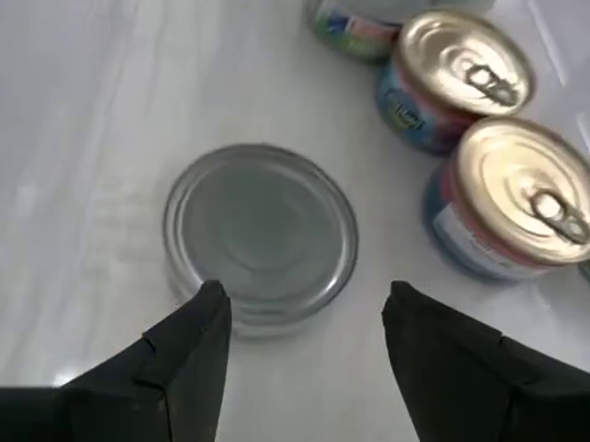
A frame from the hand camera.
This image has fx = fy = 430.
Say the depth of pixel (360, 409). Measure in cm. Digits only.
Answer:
19.6
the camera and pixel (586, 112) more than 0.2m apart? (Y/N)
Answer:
Y
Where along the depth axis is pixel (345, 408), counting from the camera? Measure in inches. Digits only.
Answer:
7.6
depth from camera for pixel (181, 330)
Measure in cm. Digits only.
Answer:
7.6
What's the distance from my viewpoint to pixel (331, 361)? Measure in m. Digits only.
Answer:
0.202
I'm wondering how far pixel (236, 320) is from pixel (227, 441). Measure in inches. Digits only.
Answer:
2.0
